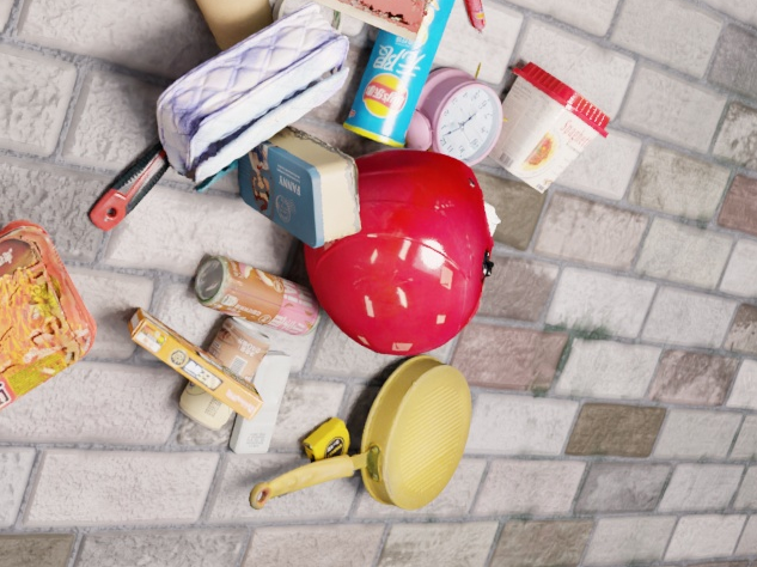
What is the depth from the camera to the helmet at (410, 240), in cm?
117.7
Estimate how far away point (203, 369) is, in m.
1.126
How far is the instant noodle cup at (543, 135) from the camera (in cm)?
135.3
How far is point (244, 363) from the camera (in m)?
1.186
